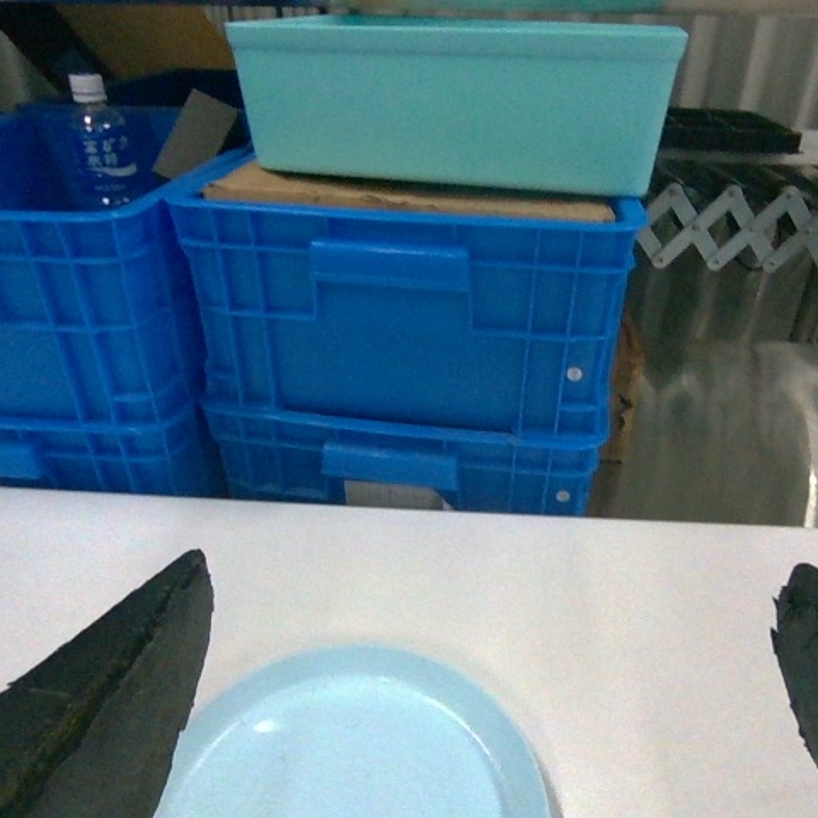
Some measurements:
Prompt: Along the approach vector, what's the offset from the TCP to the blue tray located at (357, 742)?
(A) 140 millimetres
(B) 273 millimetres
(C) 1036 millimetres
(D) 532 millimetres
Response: A

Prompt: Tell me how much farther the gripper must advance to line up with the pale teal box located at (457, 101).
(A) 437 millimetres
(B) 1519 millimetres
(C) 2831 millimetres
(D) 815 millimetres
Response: A

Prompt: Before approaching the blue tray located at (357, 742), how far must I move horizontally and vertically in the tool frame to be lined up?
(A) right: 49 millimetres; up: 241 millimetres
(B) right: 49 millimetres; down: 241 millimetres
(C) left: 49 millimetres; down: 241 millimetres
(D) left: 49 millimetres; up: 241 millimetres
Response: C

